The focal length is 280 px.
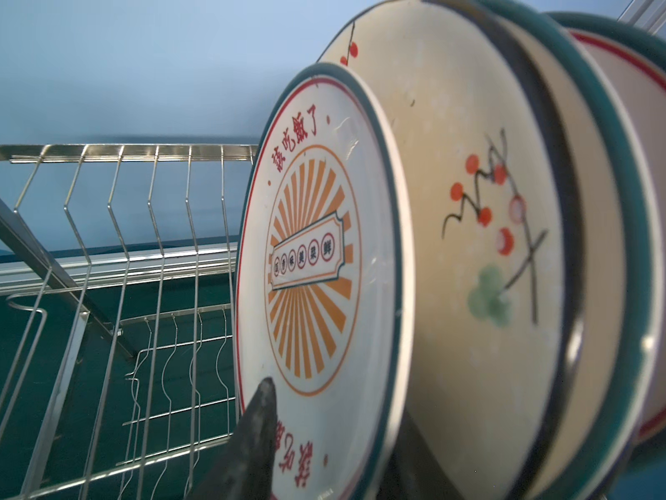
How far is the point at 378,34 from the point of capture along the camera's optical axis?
0.113 metres

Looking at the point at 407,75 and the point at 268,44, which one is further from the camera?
the point at 268,44

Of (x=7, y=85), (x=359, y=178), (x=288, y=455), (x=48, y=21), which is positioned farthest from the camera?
(x=7, y=85)

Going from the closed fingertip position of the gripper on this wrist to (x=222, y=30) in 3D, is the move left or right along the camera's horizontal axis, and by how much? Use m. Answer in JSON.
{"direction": "left", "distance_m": 0.105}

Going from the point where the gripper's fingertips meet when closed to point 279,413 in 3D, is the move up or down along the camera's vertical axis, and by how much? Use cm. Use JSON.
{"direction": "down", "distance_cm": 2.4}

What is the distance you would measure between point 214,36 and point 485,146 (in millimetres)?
301

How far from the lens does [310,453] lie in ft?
0.344

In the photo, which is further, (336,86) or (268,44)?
(268,44)

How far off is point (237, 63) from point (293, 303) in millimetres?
271

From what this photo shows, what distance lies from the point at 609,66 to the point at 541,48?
56 mm

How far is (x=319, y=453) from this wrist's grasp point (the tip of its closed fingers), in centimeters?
1.9

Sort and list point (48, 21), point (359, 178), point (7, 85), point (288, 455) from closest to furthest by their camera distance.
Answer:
point (359, 178), point (288, 455), point (48, 21), point (7, 85)

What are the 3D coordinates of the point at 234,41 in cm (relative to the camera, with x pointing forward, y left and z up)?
(27.1, 10.2, 19.8)

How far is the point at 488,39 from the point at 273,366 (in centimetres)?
15.3

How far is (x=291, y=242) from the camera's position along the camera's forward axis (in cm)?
15.2

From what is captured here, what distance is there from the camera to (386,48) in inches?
4.33

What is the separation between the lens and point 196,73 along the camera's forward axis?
0.924 ft

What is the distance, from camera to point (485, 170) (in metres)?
0.075

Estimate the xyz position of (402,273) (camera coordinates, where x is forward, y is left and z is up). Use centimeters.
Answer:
(6.6, -1.6, -0.5)

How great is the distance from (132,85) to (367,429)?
0.358m

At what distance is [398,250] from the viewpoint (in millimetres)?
67

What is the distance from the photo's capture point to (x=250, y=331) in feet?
0.619

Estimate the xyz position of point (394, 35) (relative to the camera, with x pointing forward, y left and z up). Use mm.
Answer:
(103, -23, 75)

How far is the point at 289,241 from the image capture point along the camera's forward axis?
15.4 cm

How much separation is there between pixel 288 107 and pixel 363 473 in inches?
5.81

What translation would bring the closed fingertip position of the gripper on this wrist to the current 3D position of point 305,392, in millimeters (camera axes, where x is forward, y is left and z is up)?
(19, 6, -8)

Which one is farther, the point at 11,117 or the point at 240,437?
the point at 11,117
